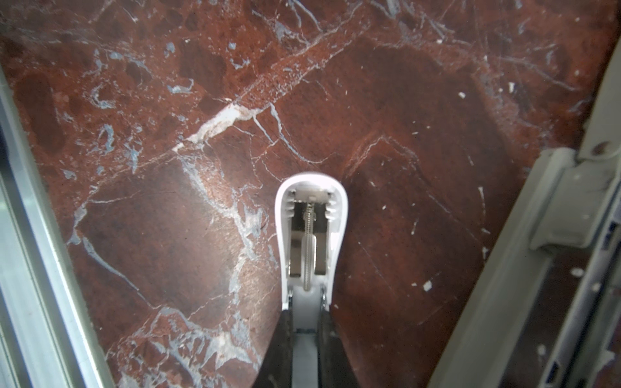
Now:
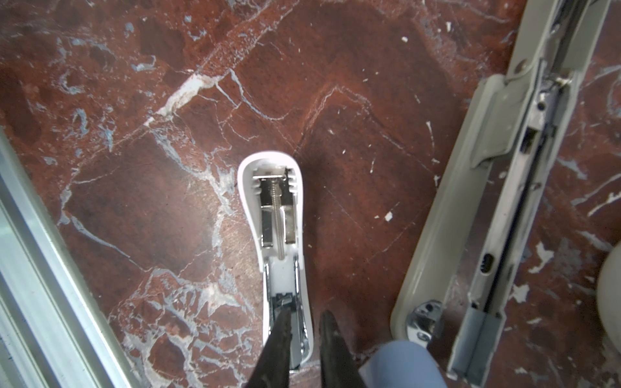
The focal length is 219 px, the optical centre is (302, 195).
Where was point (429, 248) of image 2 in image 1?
[472, 332]
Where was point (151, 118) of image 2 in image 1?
[181, 144]
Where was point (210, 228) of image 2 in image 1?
[229, 270]
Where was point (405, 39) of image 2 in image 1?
[462, 94]
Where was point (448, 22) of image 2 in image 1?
[511, 83]
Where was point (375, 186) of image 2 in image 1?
[416, 250]
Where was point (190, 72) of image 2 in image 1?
[228, 101]
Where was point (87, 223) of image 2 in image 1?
[98, 246]
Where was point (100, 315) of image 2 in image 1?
[98, 350]
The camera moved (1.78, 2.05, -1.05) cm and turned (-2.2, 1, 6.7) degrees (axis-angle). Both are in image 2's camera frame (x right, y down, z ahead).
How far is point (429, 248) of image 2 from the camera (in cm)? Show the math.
Match in image 1: (472, 332)
Lens distortion: small, but non-square pixels can throw off triangulation
Depth by eye ≈ 12.0 cm
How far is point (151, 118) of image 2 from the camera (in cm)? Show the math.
Match in image 1: (181, 144)
Lens distortion: small
Without the rotation = (181, 144) rotated by (2.2, -1, -6.7) degrees = (169, 150)
Disparity in y = 150 - 118 = 32 px
Pixels from centre = 150 - 195 = -45 px
Depth = (focal length × move down - pixels from centre × move ahead) / disparity = (219 × 2.05 - (-45) × (-1.05)) / 32 = (448.95 - 47.25) / 32 = 401.7 / 32 = 12.6 cm
